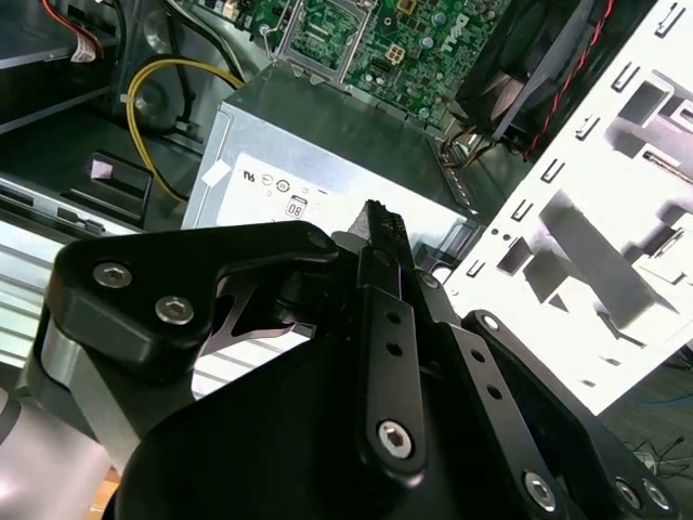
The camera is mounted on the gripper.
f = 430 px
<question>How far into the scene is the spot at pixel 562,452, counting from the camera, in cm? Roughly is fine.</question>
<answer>About 9 centimeters.</answer>
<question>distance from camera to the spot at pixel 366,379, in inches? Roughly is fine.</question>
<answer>Roughly 3 inches.</answer>
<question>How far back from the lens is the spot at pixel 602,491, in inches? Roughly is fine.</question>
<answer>It's 3 inches away.</answer>
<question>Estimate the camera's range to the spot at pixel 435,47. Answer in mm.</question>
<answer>It's roughly 304 millimeters from the lens.</answer>
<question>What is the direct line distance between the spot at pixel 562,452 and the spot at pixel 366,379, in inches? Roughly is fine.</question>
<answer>They're about 2 inches apart.</answer>
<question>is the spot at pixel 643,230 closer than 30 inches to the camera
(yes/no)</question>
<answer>yes</answer>
